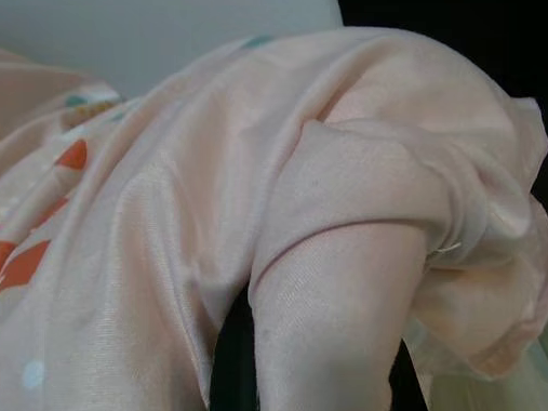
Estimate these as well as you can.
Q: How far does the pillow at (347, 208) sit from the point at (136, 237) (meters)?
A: Best guess: 0.046 meters.
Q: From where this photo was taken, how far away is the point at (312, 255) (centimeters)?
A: Looks like 6.6 centimeters.
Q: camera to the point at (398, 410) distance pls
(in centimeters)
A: 6.4 centimeters.
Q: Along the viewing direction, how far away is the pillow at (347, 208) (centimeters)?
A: The pillow at (347, 208) sits about 6.6 centimeters away.
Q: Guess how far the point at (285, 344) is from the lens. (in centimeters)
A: Roughly 6.3 centimeters.
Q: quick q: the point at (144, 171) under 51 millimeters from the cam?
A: no
